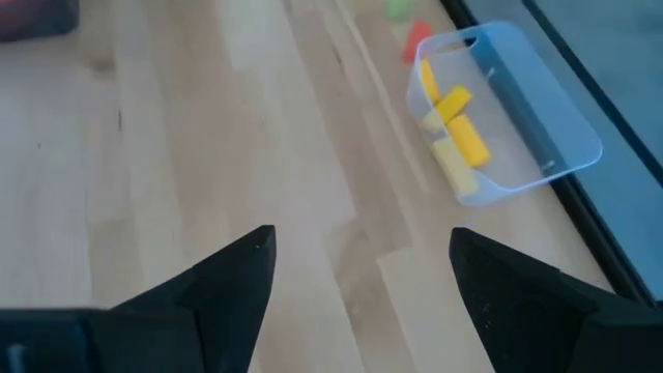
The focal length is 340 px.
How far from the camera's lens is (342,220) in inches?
14.94

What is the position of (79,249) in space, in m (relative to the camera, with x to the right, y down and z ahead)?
(-0.264, 0.066, 0.343)

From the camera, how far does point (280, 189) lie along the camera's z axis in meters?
0.39

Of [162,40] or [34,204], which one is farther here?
[162,40]

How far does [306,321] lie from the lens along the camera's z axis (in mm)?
337

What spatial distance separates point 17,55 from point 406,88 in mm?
511

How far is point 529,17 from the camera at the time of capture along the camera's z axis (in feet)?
5.68

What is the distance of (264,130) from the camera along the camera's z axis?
414 mm

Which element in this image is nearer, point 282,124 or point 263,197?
point 263,197

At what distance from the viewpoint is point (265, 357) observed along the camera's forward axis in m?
0.32

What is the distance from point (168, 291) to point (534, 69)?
46.8cm

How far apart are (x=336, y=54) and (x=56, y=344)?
48.1cm

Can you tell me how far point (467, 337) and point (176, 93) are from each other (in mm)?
446

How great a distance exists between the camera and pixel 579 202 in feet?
1.28

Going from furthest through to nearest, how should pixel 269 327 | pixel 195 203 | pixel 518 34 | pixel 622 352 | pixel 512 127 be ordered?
pixel 512 127
pixel 518 34
pixel 195 203
pixel 269 327
pixel 622 352

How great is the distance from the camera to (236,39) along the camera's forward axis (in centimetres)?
46.4

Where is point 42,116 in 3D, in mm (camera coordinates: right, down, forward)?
(-349, -83, 395)

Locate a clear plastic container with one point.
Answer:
[508,115]
